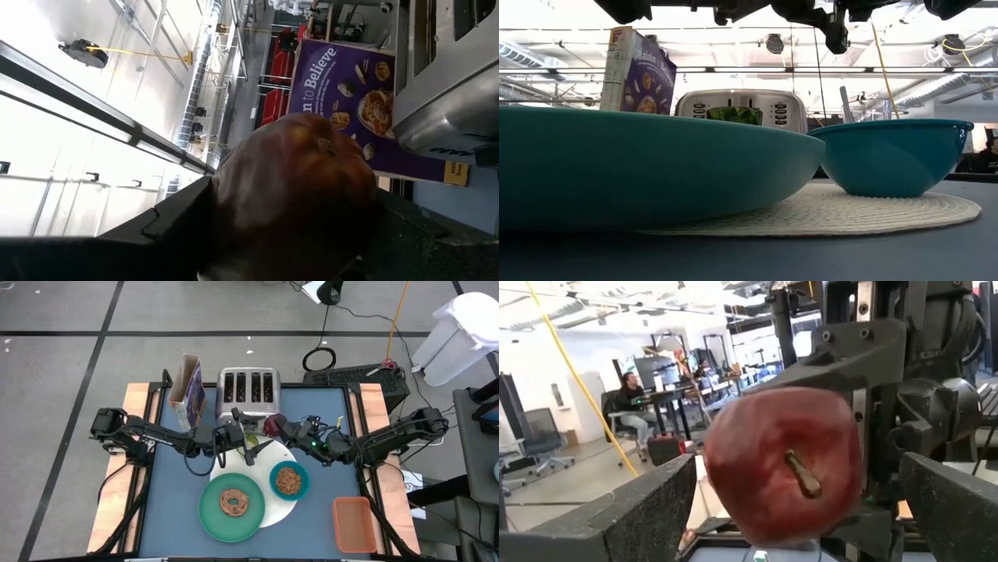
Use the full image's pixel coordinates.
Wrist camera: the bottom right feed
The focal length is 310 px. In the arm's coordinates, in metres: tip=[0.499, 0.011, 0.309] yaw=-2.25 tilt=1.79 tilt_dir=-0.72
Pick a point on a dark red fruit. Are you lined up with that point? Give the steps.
Dark red fruit: pixel (784, 465)
Where the gripper would land if lowered straight down: (800, 472)
Gap right in the picture ~ -0.004 m
Gap up in the picture ~ -0.009 m, after correcting for the viewing angle (in raw pixels, the point is above the landing spot)
Picture right, in the arm's axes = (cos(yaw), sin(yaw)) = (cos(-2.25), sin(-2.25)) = (-0.628, -0.778)
Picture up, in the arm's axes = (-sin(yaw), cos(yaw)) = (0.778, -0.628)
Move = gap right * picture right + gap up * picture up = -0.004 * (-0.628, -0.778) + (-0.009) * (0.778, -0.628) = (-0.004, 0.009) m
New position = tip + move = (0.499, 0.011) + (-0.004, 0.009) = (0.495, 0.020) m
Distance to move = sqrt((-0.004)**2 + 0.009**2) = 0.010 m
Lined up (within 0.02 m)? 0.010 < 0.02, so yes
